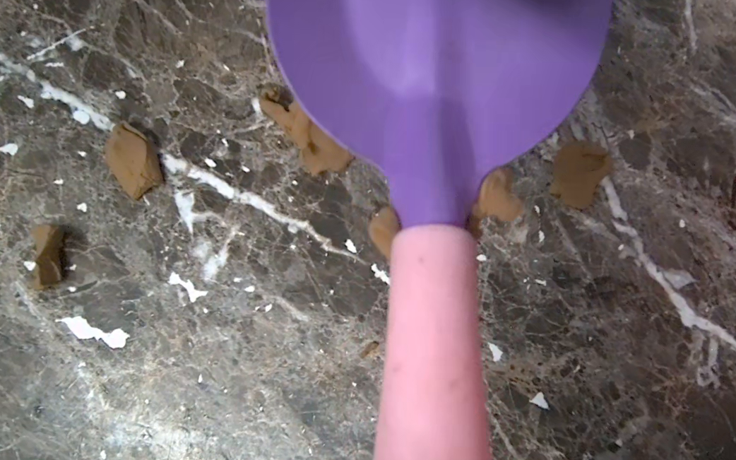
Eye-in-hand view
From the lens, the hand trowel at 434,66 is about 10.8 cm away.
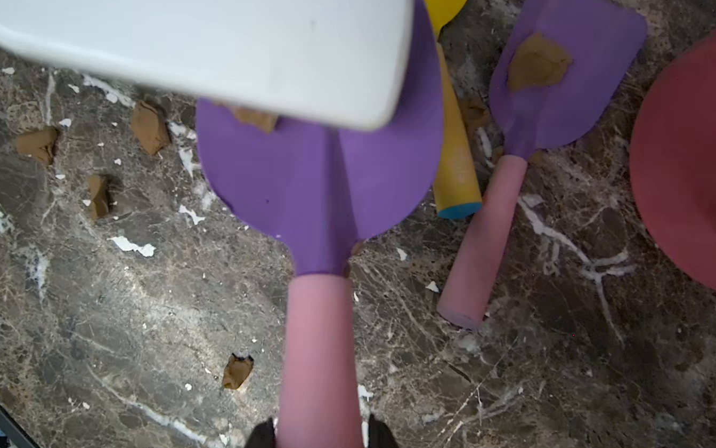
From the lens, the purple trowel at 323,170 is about 9.6 cm away.
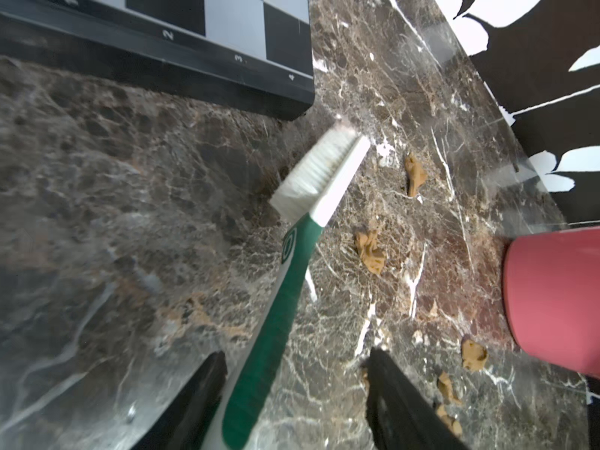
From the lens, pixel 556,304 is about 29.4 cm away.
